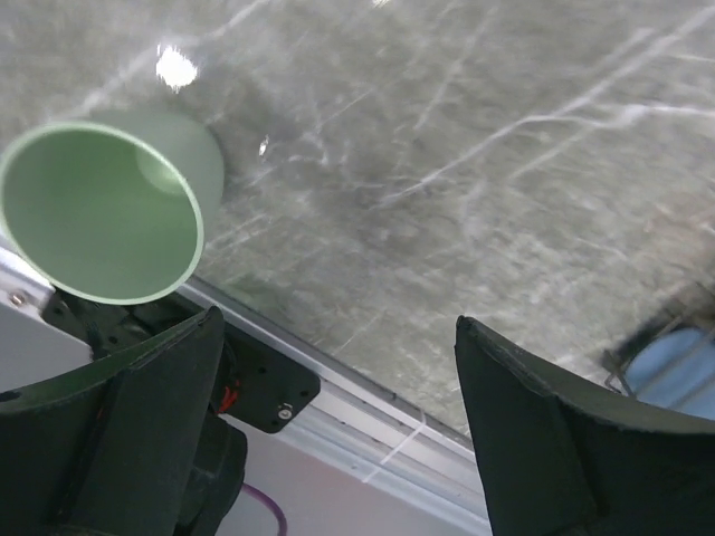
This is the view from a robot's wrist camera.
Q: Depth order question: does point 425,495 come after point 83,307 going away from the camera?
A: yes
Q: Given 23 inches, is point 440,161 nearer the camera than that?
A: yes
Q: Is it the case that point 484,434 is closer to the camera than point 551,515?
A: no
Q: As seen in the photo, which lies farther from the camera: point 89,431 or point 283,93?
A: point 283,93
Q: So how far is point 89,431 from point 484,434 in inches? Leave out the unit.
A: 3.6
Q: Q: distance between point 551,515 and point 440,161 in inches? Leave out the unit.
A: 9.1
